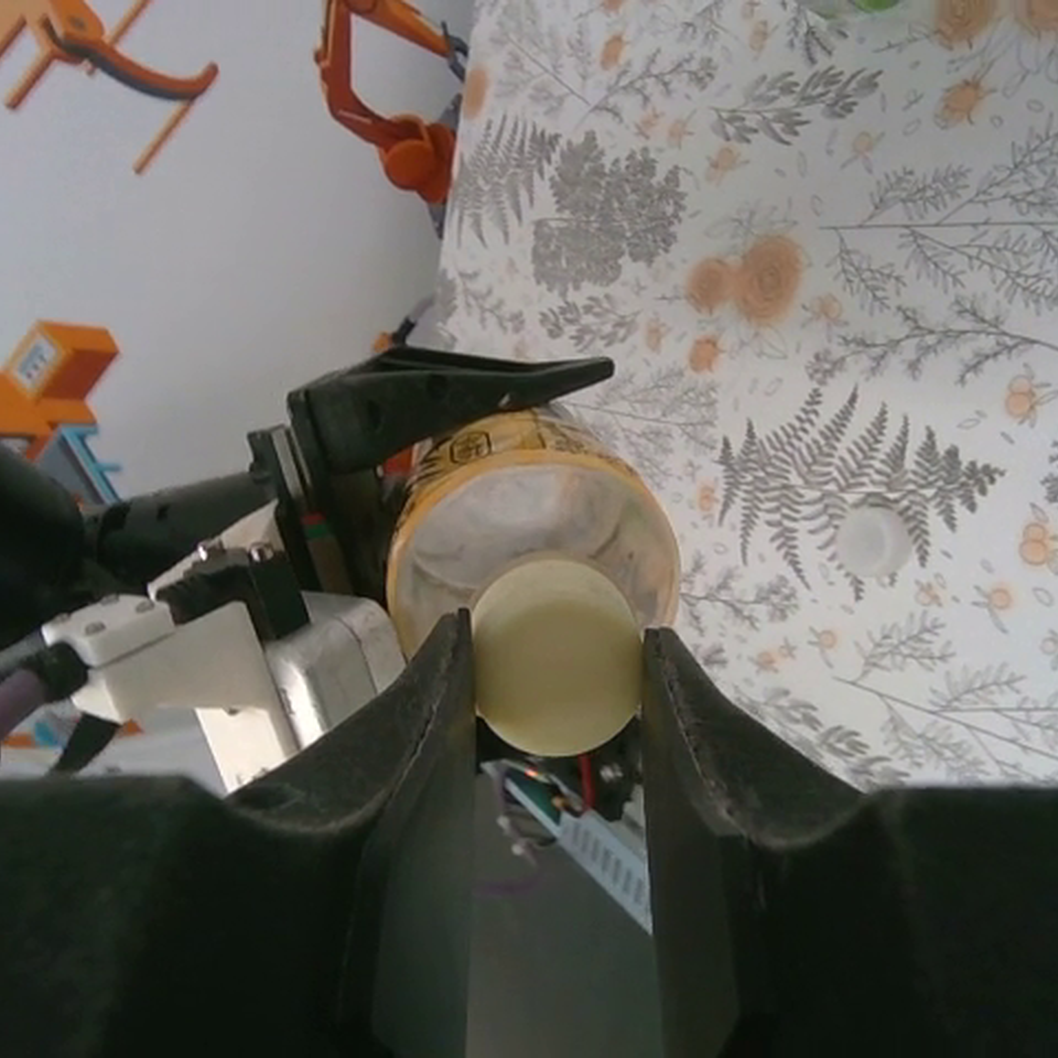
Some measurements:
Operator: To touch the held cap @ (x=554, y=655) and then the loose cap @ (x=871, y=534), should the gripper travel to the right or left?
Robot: Right.
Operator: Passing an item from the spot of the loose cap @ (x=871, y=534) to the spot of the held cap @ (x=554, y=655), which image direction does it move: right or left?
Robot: Left.
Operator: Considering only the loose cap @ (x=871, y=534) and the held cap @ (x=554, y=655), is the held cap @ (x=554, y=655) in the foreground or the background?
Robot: The foreground.
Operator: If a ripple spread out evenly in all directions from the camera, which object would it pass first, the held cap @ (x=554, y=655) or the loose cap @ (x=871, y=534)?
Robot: The held cap.
